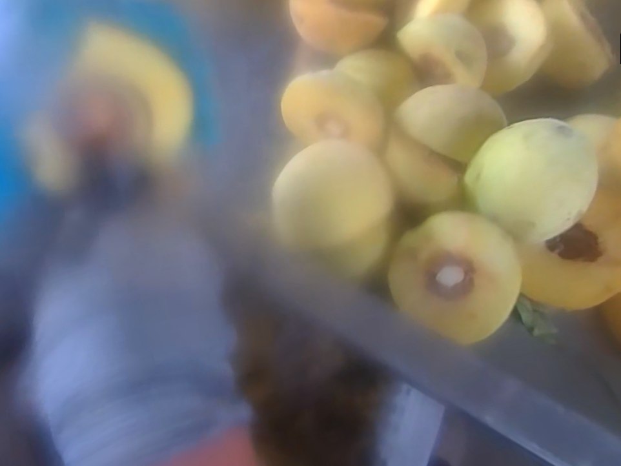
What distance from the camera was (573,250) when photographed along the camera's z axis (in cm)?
23.0

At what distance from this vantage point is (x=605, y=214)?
0.228 m

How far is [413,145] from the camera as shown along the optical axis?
0.243 metres

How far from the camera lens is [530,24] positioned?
0.267 meters

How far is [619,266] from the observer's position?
22.2 centimetres

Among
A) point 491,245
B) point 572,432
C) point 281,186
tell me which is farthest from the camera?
point 281,186

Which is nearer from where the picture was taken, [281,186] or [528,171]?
[528,171]

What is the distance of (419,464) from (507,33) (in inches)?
13.27

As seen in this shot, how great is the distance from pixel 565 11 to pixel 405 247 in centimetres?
18.7

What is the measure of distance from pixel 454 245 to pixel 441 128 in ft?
0.219

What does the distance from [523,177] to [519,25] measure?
12.8 centimetres

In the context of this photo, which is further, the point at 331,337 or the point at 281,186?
the point at 281,186

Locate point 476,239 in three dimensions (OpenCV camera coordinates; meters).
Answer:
(0.087, 0.003, 0.224)

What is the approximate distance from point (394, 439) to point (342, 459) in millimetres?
142

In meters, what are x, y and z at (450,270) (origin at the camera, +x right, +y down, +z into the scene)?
(0.075, 0.020, 0.228)

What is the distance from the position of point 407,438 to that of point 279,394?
0.597ft

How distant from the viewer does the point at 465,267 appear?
0.741 feet

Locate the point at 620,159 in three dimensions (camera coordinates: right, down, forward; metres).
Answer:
(0.164, -0.039, 0.227)

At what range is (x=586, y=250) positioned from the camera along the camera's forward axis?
0.228 m

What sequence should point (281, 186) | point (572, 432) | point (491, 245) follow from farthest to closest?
point (281, 186), point (491, 245), point (572, 432)

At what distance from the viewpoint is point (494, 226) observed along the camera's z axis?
0.222 metres

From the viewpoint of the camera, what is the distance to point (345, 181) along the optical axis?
0.793 ft

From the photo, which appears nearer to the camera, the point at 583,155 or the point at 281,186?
the point at 583,155
